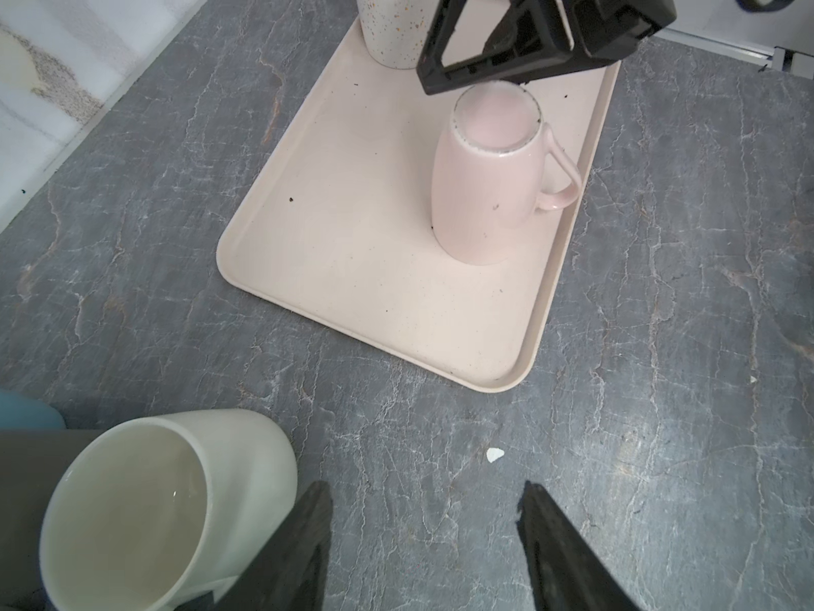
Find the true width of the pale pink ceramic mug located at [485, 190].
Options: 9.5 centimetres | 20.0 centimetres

9.5 centimetres

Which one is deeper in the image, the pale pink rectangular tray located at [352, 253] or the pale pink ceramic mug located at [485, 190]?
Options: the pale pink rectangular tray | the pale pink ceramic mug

the pale pink rectangular tray

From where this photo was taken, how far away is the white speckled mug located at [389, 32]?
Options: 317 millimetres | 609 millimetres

317 millimetres

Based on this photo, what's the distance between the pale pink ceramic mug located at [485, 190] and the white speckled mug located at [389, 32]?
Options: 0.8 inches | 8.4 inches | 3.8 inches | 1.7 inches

8.4 inches

